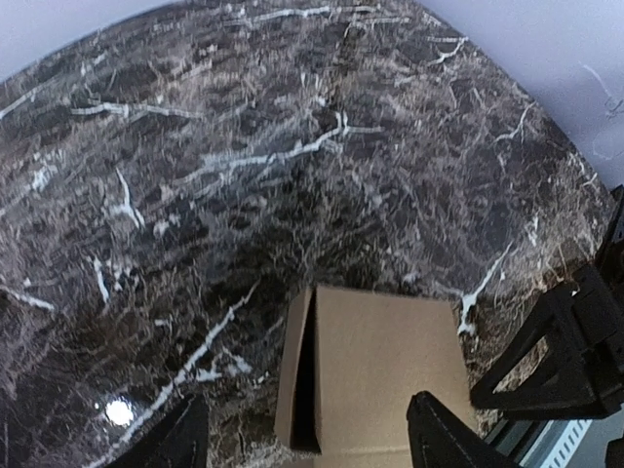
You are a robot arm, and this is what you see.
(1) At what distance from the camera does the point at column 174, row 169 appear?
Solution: Roughly 0.298m
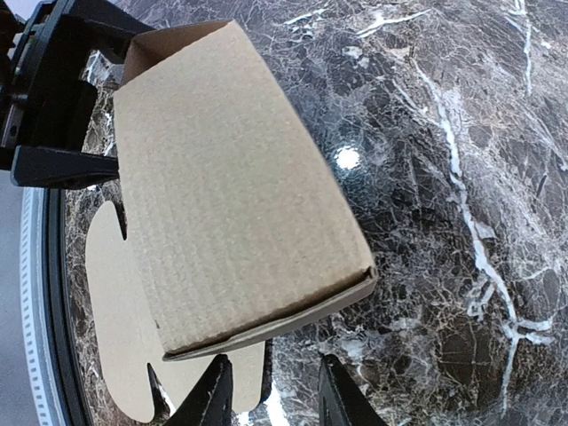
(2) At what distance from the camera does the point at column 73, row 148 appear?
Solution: Roughly 0.165m
